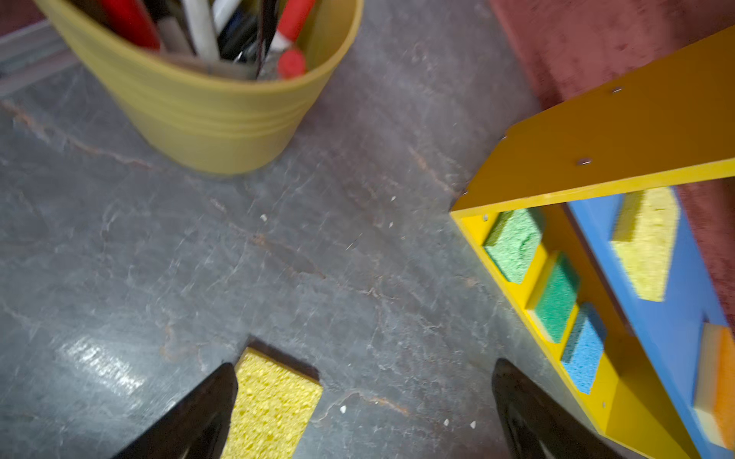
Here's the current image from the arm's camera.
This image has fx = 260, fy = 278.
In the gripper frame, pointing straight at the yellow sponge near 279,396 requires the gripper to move down.
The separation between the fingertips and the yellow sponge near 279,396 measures 16.1cm.
